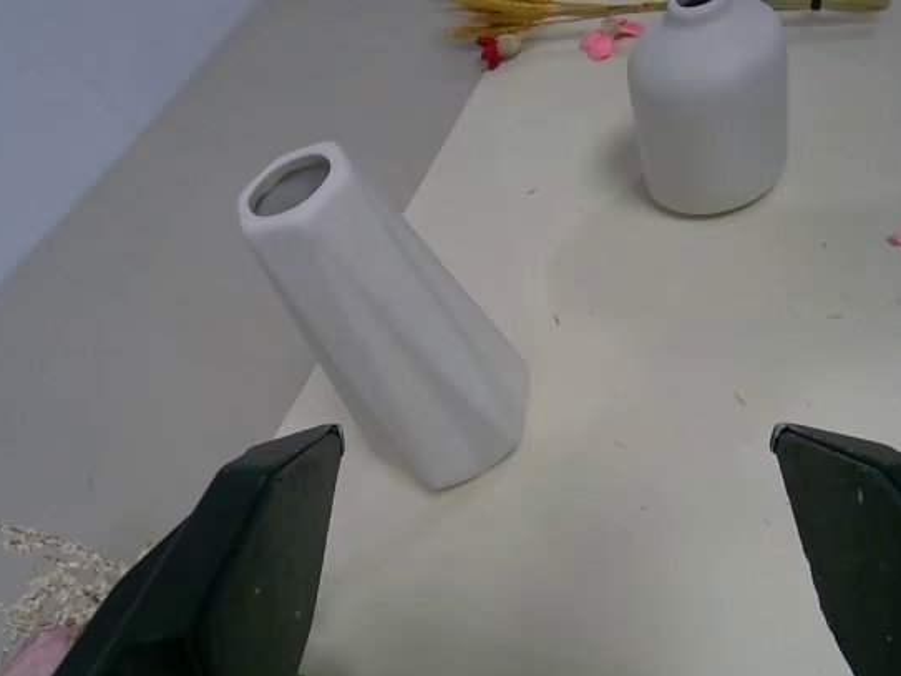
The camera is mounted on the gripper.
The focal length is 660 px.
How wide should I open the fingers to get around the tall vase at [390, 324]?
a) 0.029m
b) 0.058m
b) 0.058m
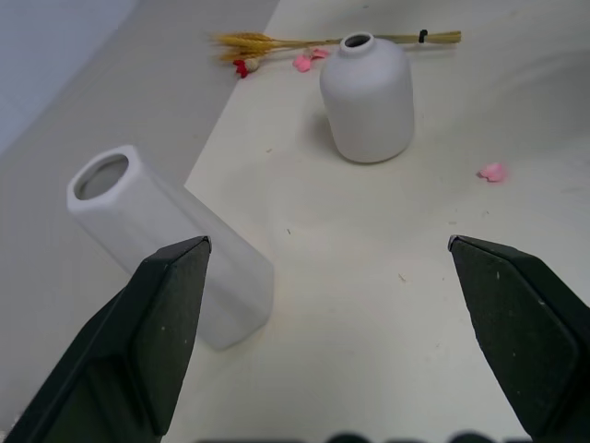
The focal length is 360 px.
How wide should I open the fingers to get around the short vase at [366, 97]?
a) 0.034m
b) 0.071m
b) 0.071m
